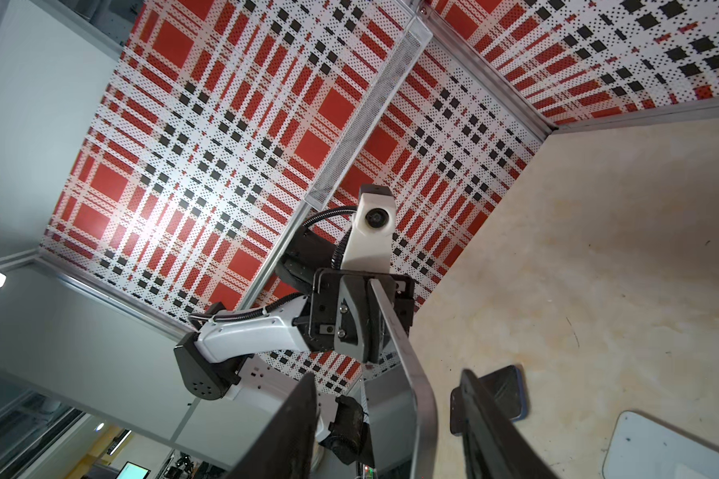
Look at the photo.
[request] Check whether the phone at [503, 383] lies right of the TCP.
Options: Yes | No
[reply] Yes
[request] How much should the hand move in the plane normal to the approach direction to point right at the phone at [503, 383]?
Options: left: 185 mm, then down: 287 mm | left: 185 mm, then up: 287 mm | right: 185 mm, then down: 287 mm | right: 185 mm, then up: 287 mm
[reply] right: 185 mm, then down: 287 mm
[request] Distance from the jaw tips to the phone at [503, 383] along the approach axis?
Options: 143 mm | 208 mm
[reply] 208 mm
